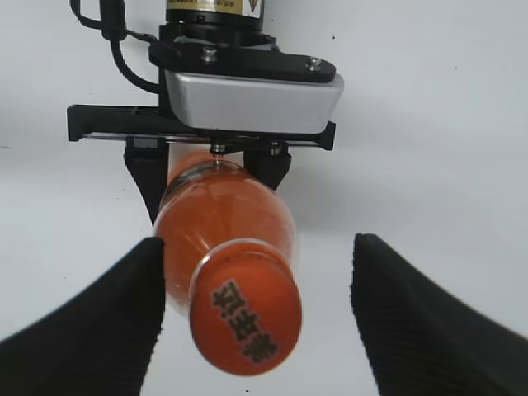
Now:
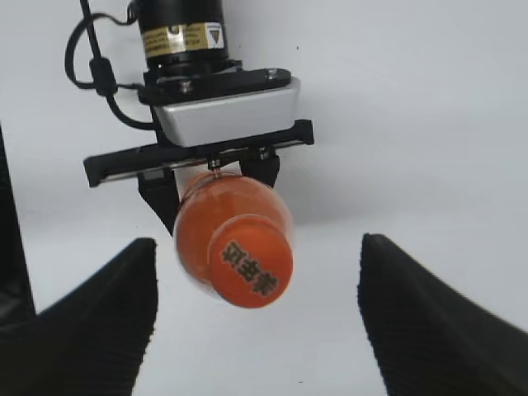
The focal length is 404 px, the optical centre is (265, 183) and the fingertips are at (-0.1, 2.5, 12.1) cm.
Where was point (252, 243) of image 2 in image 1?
[255, 289]
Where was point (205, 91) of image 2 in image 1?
[231, 67]
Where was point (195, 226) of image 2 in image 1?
[184, 226]
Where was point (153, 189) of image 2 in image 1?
[141, 160]
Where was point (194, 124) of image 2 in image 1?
[208, 103]
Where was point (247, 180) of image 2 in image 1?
[254, 184]
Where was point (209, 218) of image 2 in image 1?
[201, 220]
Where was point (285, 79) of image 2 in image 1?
[328, 74]
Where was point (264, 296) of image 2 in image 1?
[256, 364]
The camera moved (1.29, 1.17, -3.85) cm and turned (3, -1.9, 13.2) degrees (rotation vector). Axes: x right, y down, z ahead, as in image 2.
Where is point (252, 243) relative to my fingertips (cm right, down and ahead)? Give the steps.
Same point in image 1: (255, 289)
Lens distortion: small
Without the rotation = (255, 289) rotated by (-3, 1.9, -13.2) degrees = (296, 310)
Parallax in y = 310 - 243 = 67 px
Pixels from centre = 310 - 183 = 127 px
Depth = (focal length · move down - pixels from centre · move ahead) / parallax = (404 · 1.17 - 127 · (-3.85)) / 67 = (472.68 - (-488.95)) / 67 = 961.63 / 67 = 14.4 cm
Right of the camera = (x - centre x) · depth / focal length = (252 - 265) · 14.4 / 404 = -0.5 cm
Down from the camera = (y - centre y) · depth / focal length = (243 - 183) · 14.4 / 404 = 2.1 cm
From the fingertips = (right, down, depth) - fingertips = (-0.5, 2.1, 14.4) - (-0.1, 2.5, 12.1) = (-0.4, -0.4, 2.3) cm
Would the fingertips close on that exact spot? no
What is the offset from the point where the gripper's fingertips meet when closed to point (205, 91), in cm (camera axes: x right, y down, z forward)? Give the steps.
Same point in image 1: (231, 67)
Lens distortion: small
Without the rotation = (231, 67) rotated by (-3, 1.9, -13.2) degrees = (222, 99)
Parallax in x = 222 - 205 = 17 px
Pixels from centre = 222 - 265 = -43 px
Depth = (focal length · move right - pixels from centre · move ahead) / parallax = (404 · 1.29 - (-43) · (-3.85)) / 17 = (521.16 - 165.55) / 17 = 355.61 / 17 = 20.9 cm
Right of the camera = (x - centre x) · depth / focal length = (205 - 265) · 20.9 / 404 = -3.1 cm
Down from the camera = (y - centre y) · depth / focal length = (91 - 183) · 20.9 / 404 = -4.8 cm
From the fingertips = (right, down, depth) - fingertips = (-3.1, -4.8, 20.9) - (-0.1, 2.5, 12.1) = (-3.0, -7.3, 8.8) cm
Would the fingertips close on that exact spot? no
